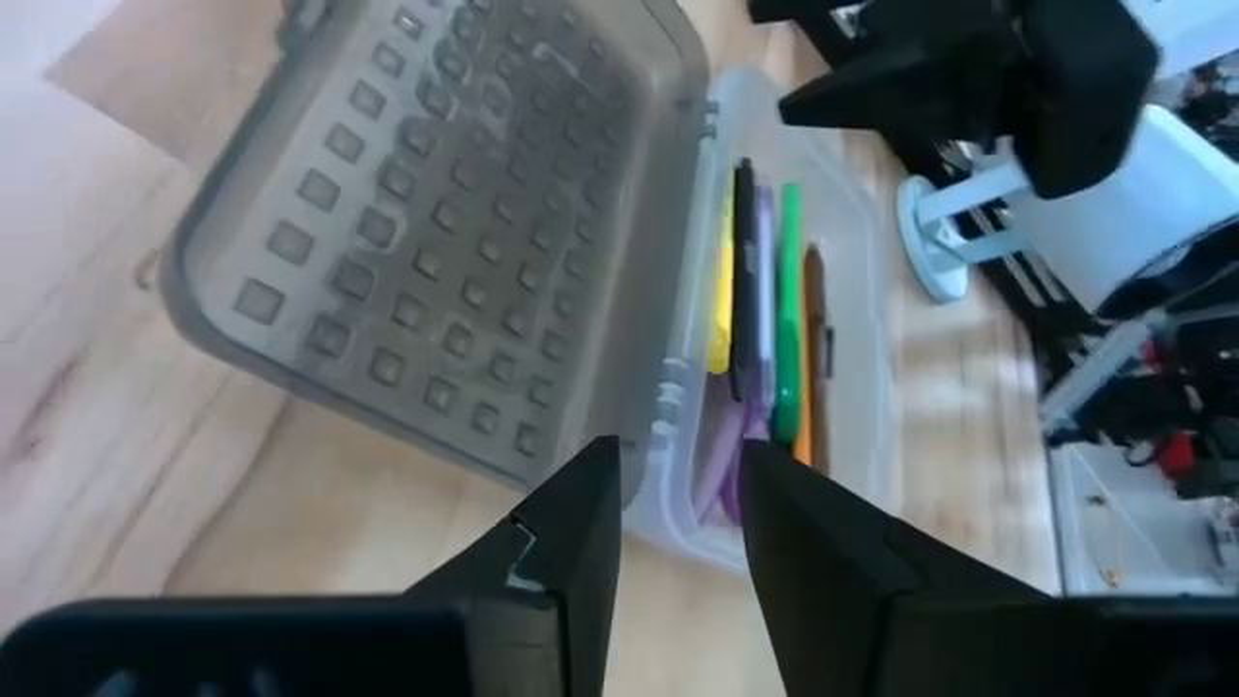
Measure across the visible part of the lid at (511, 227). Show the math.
Real span ≈ 15.2 cm
Opposite edges: (210, 175), (680, 257)
Apparent span = √((680 − 210)² + (257 − 175)²) = 477 px
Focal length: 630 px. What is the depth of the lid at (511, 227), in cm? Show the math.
Distance from the camera = focal length × real span ÷ apparent span = 630 × 15.2 ÷ 477 = 20.1 cm
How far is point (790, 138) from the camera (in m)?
0.376
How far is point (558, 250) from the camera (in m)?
0.230
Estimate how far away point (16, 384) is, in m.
0.123
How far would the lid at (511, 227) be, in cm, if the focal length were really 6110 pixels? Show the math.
Distance from the camera = focal length × real span ÷ apparent span = 6110 × 15.2 ÷ 477 = 194.7 cm
